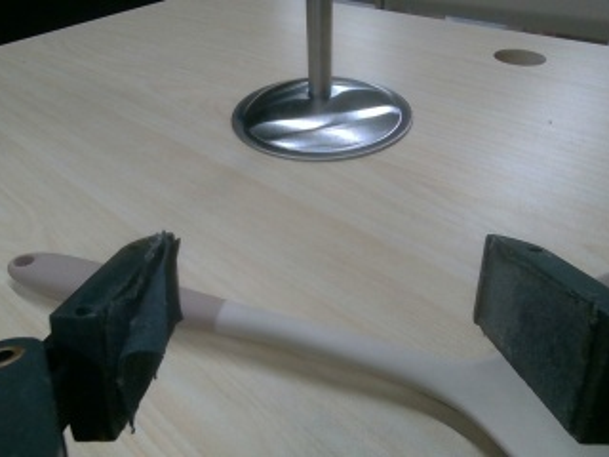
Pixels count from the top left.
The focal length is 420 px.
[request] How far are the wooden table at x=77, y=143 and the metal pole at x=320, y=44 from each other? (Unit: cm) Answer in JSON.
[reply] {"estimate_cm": 21.1}
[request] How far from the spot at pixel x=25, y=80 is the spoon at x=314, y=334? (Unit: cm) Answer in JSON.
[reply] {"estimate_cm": 45.4}
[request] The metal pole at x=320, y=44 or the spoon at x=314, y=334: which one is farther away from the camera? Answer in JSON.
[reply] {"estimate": "metal pole"}
